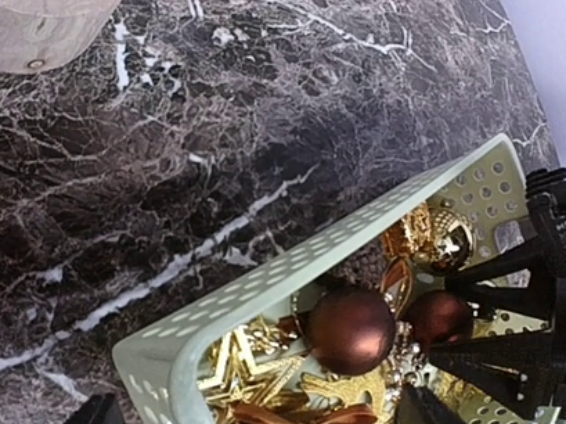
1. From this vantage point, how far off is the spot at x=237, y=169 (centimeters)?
25.5cm
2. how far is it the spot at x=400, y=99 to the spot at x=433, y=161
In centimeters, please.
6.1cm
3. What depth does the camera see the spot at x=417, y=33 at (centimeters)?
43.1cm
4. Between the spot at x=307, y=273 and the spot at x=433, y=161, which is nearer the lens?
The spot at x=307, y=273
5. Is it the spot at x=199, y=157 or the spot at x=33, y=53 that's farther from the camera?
The spot at x=199, y=157
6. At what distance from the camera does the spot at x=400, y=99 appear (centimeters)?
38.0cm
